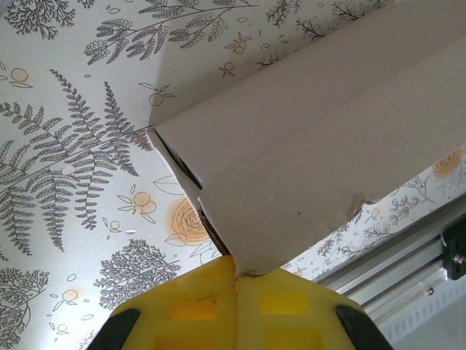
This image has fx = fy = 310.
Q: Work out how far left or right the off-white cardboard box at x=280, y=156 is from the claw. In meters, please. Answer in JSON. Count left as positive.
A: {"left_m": -0.014}
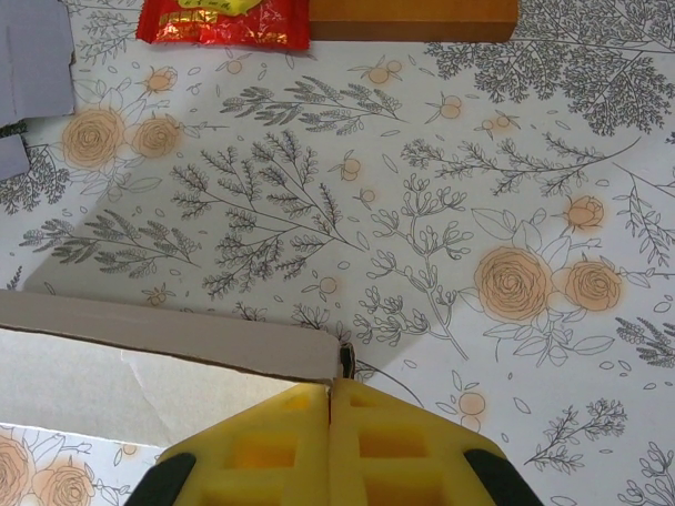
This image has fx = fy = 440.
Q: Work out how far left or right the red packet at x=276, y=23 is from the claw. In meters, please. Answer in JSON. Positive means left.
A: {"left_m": 0.027}
